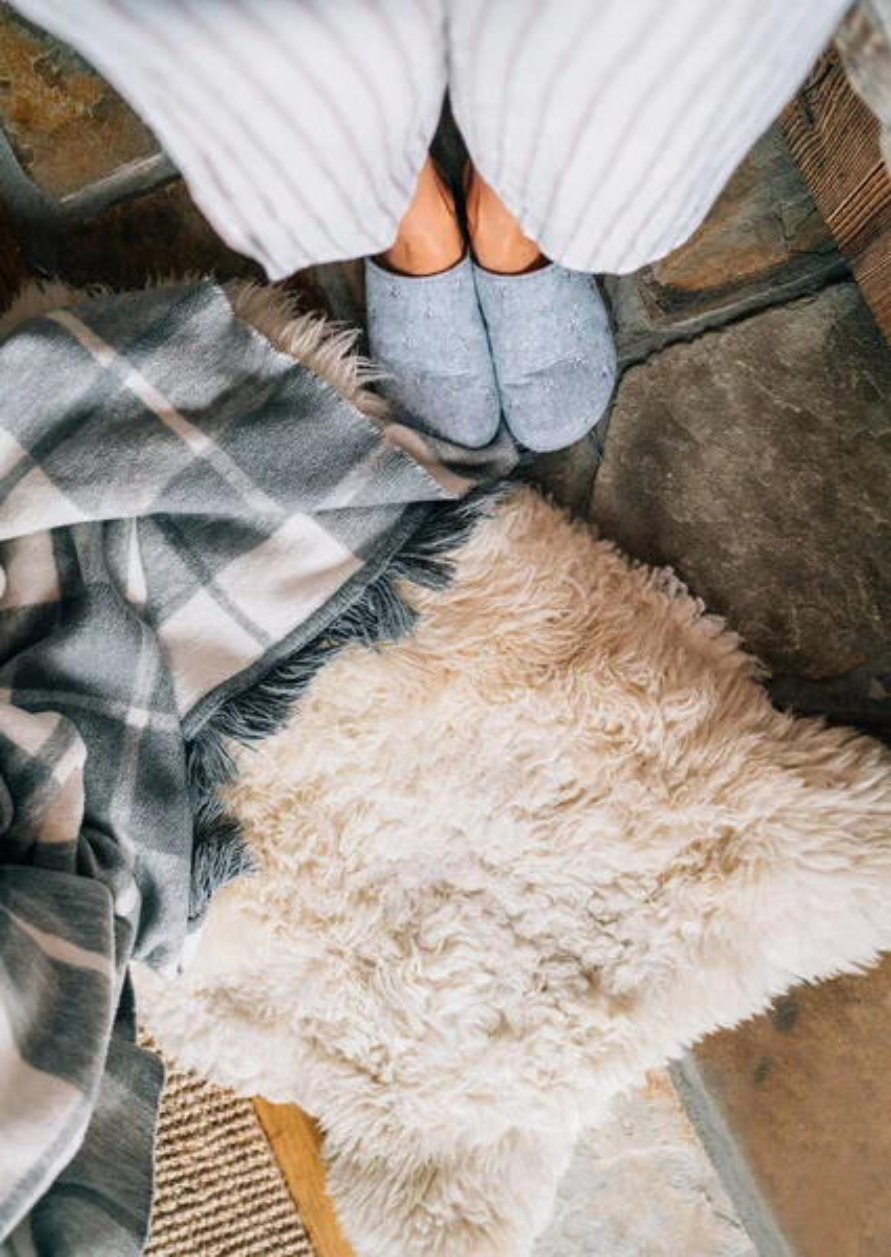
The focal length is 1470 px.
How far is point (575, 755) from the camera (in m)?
1.091
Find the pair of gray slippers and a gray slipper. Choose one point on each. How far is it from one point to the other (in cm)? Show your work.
Pair of gray slippers: pixel (493, 353), depth ≈ 109.5 cm
Gray slipper: pixel (435, 353), depth ≈ 108.2 cm
Gap in the image plane ≈ 4.4 cm
Depth gap = 109.5 - 108.2 = 1.3 cm
Distance = √(gap in the image plane² + depth gap²) = √(4.4² + 1.3²) = 4.6 cm
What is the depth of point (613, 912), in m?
1.096
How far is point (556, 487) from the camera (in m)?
1.167
